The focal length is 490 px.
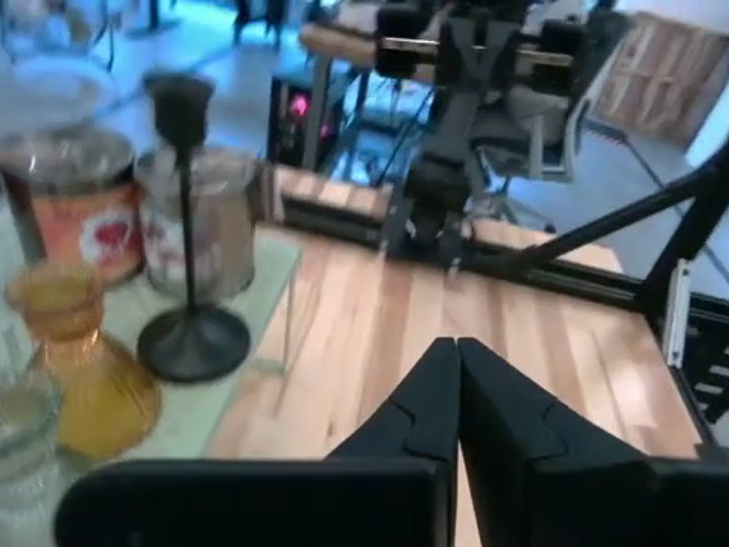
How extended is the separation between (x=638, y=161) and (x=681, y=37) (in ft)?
3.83

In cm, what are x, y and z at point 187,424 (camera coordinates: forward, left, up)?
(28.7, 9.9, -8.5)

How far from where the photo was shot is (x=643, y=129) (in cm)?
421.6

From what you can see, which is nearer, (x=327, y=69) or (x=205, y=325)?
(x=205, y=325)

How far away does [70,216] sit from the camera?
317 mm

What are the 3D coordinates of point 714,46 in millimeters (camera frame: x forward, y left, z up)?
(3762, -2880, 1875)

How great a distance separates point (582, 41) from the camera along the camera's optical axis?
1.401 feet

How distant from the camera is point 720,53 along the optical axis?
3.77 m

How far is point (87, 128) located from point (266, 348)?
11.01 inches

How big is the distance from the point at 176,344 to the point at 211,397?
0.04 meters

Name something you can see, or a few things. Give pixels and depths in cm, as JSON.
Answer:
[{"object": "black holder", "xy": [195, 345], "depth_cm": 30.4}]

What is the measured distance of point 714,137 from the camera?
3842 millimetres

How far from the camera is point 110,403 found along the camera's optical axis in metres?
0.25

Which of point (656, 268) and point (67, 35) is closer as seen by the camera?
point (656, 268)

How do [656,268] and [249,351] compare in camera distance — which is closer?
[249,351]

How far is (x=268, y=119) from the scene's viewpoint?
3.14 metres

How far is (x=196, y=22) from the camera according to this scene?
15.647ft

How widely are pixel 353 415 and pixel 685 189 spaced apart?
0.50 metres
